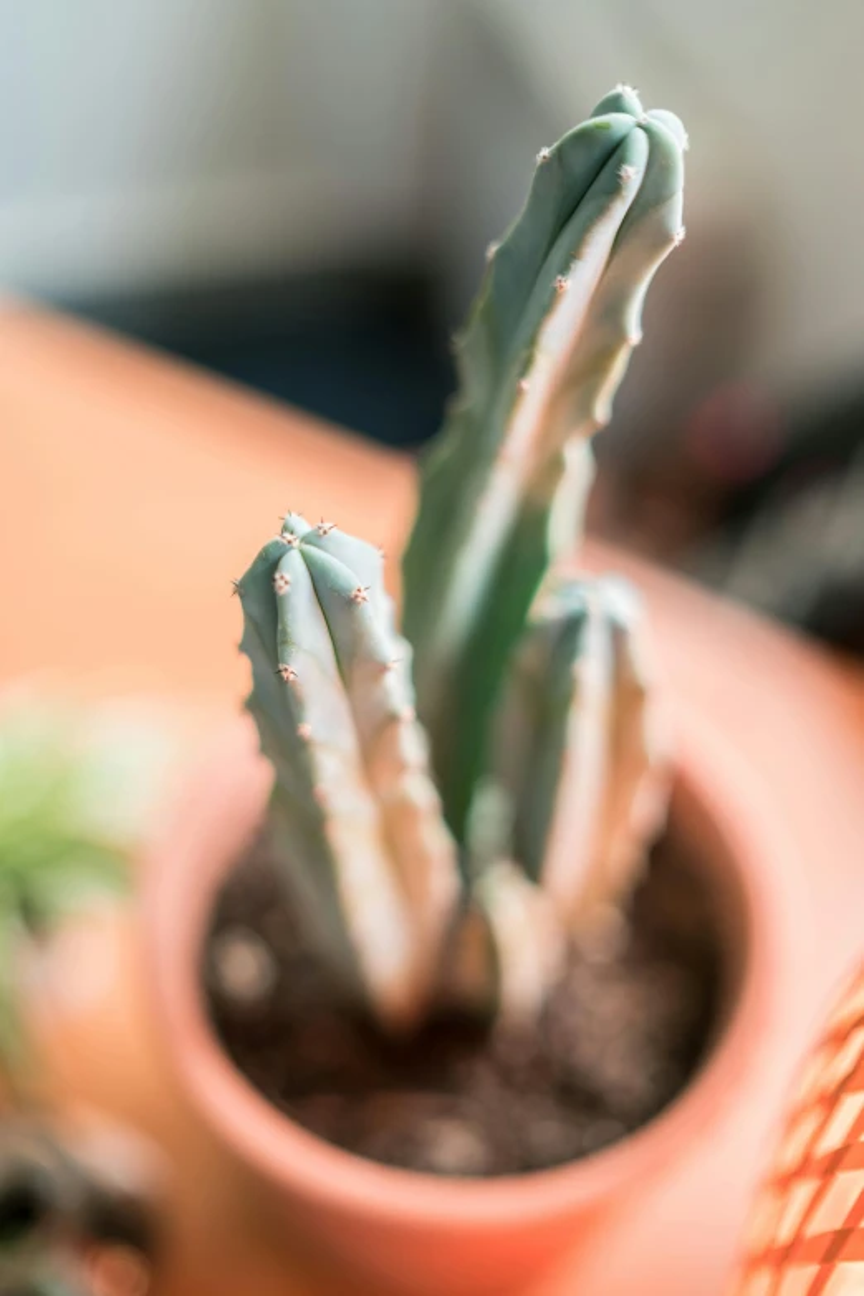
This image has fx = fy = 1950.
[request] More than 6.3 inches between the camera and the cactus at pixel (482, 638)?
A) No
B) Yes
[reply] B)
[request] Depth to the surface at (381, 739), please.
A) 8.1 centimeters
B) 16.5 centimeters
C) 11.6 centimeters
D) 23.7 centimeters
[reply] D)
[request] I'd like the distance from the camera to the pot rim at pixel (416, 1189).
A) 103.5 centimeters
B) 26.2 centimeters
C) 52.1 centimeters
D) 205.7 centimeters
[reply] B)
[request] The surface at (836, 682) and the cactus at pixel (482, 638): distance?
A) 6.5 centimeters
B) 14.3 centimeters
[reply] B)
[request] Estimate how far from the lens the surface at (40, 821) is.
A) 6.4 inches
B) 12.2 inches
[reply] B)
